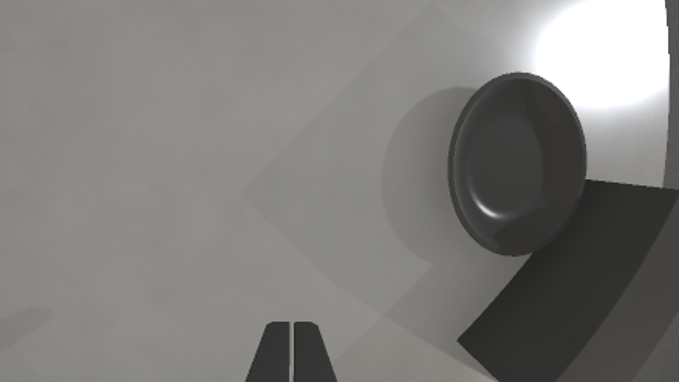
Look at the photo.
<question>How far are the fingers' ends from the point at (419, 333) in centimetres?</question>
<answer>11.4 centimetres</answer>
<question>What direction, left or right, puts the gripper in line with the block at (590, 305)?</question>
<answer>right</answer>
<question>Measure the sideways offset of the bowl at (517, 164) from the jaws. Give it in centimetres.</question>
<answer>right: 11.1 centimetres</answer>
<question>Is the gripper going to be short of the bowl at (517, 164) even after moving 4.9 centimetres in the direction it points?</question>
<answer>yes</answer>
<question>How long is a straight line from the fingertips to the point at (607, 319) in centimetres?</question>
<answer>12.9 centimetres</answer>
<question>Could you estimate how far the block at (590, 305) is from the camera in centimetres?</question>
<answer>13.1 centimetres</answer>
